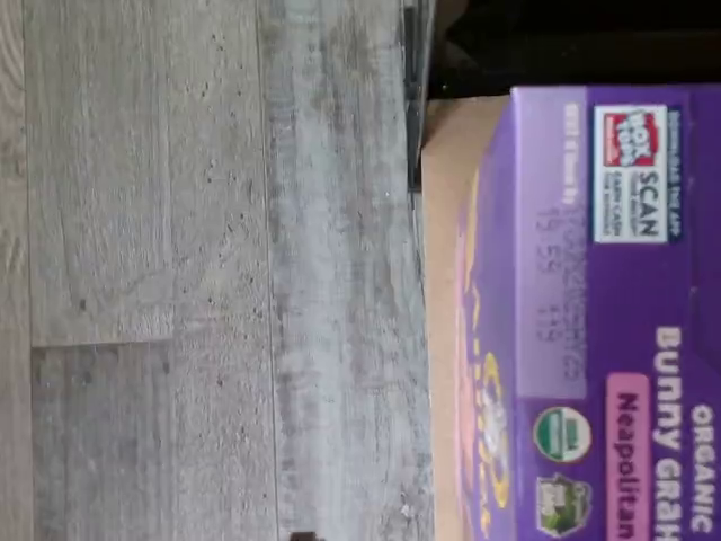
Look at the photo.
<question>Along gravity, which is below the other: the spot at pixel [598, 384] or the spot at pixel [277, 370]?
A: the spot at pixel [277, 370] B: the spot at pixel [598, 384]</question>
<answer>A</answer>
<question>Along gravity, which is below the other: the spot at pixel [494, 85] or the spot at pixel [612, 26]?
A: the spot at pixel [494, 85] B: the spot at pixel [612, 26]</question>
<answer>A</answer>
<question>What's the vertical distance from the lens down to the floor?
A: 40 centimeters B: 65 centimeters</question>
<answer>A</answer>
